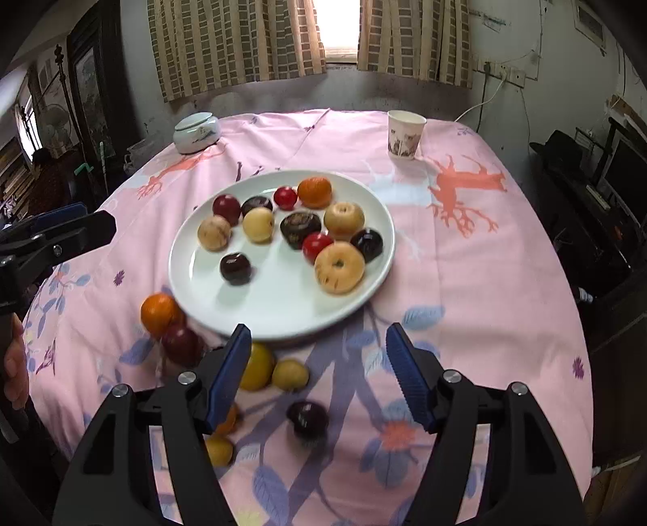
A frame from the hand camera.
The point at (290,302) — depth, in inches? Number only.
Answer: 9.2
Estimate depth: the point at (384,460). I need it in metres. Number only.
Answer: 0.138
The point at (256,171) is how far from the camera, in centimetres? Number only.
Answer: 41.1
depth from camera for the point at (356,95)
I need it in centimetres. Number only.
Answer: 93.1
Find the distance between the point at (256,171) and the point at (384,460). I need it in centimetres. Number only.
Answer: 44.4
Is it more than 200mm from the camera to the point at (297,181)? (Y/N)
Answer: Y
